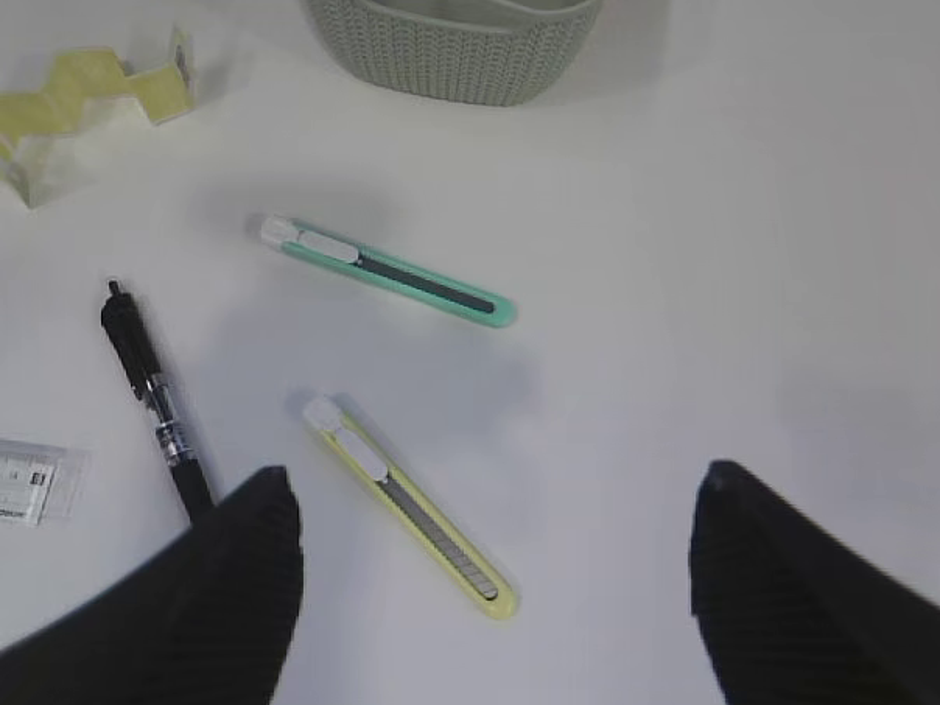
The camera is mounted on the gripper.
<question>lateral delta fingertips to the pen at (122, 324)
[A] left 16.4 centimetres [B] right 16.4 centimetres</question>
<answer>A</answer>
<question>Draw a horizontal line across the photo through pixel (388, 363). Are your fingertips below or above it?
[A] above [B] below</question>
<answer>B</answer>
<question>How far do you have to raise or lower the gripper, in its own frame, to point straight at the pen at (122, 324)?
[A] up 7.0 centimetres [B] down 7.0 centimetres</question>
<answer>B</answer>
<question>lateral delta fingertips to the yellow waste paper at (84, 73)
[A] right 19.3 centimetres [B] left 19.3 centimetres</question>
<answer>B</answer>
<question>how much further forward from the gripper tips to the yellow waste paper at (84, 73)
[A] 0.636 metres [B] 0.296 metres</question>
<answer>B</answer>
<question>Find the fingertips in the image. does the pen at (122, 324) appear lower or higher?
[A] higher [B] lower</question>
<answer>A</answer>
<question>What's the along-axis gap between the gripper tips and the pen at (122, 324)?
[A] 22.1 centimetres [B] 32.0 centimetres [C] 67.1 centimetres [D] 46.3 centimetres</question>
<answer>A</answer>
